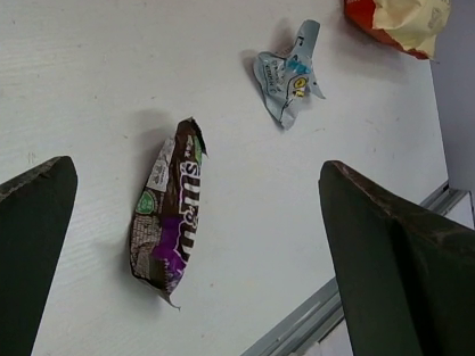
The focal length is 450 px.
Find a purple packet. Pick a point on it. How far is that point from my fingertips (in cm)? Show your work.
Where the fingertips would meet: pixel (195, 169), depth: about 14.9 cm
Purple packet: pixel (165, 214), depth: about 30.0 cm
Forward = object depth - fingertip depth = 30.0 - 14.9 = 15.1 cm
Right of the fingertips: about -2.5 cm
Down from the fingertips: about 4.7 cm
Distance = sqrt(forward^2 + right^2 + down^2) = sqrt(15.1^2 + (-2.5)^2 + 4.7^2) = 16.0 cm
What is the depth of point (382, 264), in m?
0.095
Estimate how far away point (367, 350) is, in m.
0.104
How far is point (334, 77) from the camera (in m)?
0.505
